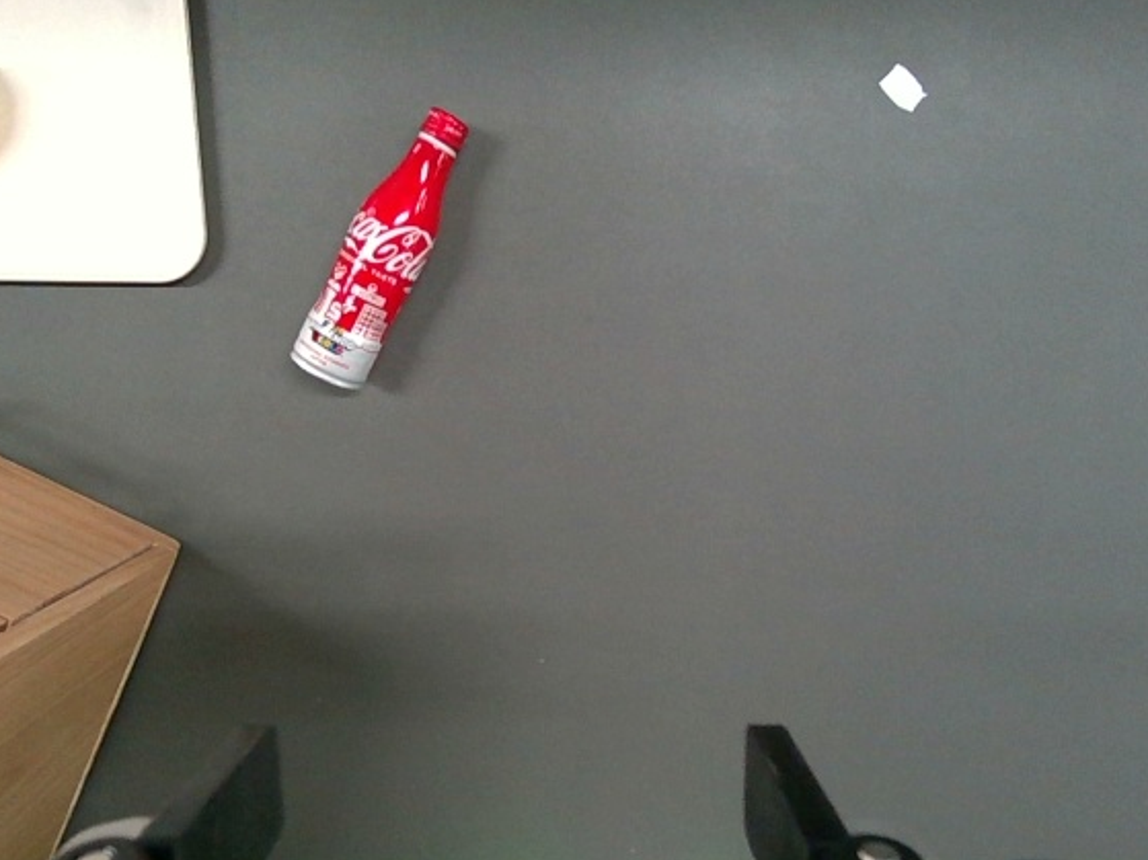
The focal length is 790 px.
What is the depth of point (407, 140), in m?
0.534
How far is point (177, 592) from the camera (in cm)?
60.3
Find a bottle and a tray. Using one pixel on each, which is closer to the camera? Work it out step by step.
Bottle: pixel (378, 251), depth ≈ 49.1 cm
Tray: pixel (91, 202), depth ≈ 54.2 cm
Compare the depths: 49.1 < 54.2
Answer: bottle
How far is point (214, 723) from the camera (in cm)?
62.5
